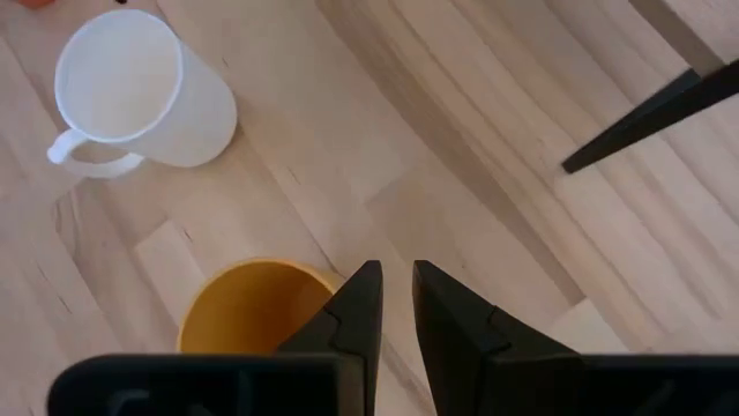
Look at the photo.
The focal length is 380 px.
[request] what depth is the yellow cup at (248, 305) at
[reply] 8.8 inches
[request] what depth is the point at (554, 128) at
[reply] 11.4 inches
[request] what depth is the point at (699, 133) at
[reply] 10.9 inches
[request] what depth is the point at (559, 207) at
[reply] 11.2 inches
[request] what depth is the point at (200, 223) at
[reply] 12.4 inches
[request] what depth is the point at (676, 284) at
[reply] 10.7 inches
